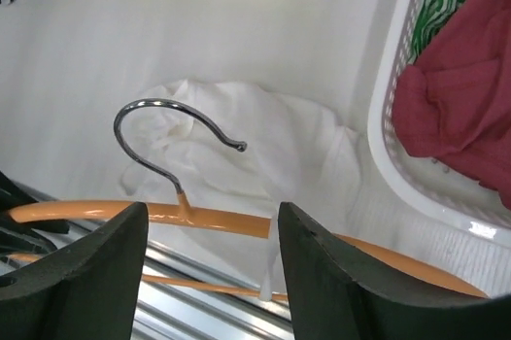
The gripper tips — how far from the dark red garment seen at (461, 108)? Around 9.9 in
